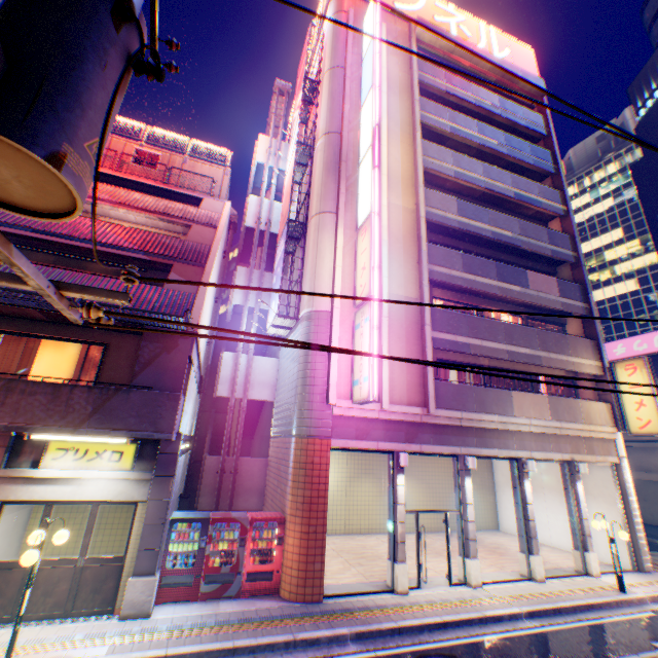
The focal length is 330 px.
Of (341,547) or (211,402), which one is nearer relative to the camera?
(341,547)

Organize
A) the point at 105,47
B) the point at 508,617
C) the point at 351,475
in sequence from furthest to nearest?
the point at 351,475 → the point at 508,617 → the point at 105,47

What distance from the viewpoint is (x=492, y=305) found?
17062 millimetres

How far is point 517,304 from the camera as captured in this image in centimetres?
1766

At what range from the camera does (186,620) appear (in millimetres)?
8141

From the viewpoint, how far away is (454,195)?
18672mm

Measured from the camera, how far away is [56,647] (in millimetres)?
6859

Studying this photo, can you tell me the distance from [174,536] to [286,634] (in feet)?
13.2

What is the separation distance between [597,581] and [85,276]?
20924 millimetres

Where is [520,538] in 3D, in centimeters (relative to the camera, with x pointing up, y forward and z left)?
(-817, 1285, -749)

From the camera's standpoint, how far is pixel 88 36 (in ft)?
6.58

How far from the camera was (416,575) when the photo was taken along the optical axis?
36.0 ft

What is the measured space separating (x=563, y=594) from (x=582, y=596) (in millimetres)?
562

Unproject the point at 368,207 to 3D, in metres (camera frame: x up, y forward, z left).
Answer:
(4.72, 12.73, -1.53)

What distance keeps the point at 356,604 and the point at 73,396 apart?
31.6ft

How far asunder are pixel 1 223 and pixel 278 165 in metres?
13.2

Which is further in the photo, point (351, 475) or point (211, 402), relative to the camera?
point (211, 402)

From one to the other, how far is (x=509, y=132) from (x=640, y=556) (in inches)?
946

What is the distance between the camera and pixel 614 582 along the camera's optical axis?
40.5ft

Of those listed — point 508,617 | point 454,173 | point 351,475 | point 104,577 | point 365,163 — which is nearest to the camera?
point 104,577

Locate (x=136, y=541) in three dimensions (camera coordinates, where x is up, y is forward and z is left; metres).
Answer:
(-5.60, 8.67, 5.08)

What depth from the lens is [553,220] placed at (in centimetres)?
2036

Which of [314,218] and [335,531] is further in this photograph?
[335,531]
